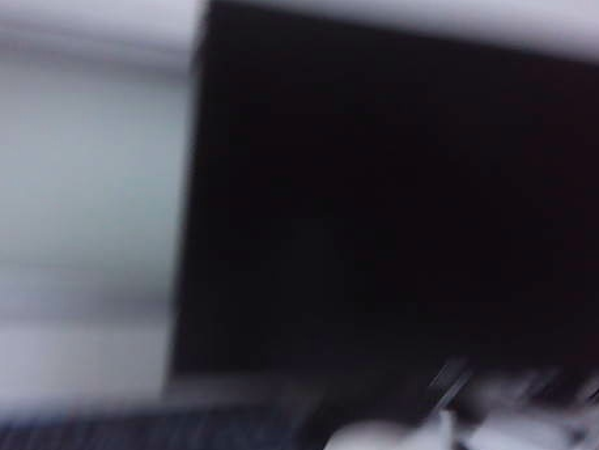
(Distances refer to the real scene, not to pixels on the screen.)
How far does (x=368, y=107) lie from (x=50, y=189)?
1.166 ft

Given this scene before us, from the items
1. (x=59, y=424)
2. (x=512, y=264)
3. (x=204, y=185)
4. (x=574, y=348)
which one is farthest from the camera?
(x=574, y=348)

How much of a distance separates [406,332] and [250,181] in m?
0.216

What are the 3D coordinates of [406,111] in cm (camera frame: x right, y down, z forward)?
(9.2, -9.7, 51.5)

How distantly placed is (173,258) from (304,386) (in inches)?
9.03

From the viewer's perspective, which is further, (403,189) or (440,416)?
(440,416)

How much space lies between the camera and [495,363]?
0.612 meters

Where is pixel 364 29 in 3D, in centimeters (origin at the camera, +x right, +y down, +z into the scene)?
(5.3, -16.0, 48.9)

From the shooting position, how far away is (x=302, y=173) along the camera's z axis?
501mm

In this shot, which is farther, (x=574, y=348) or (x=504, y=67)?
(x=574, y=348)

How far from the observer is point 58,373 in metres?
0.653

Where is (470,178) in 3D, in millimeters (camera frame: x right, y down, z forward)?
(156, -43, 550)

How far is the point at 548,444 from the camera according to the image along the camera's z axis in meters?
0.657

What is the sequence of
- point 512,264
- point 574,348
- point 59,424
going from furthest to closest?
point 574,348, point 512,264, point 59,424

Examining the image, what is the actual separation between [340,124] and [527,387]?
0.499 meters

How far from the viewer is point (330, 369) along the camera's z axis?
55.6 centimetres

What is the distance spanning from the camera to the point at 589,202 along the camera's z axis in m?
0.596

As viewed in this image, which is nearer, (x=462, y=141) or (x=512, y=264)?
(x=462, y=141)

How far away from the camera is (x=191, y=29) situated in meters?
0.640

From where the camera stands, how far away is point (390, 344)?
569 mm

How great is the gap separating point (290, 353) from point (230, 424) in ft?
0.305

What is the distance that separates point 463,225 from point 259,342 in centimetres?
21.8

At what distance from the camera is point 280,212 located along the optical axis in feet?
1.654
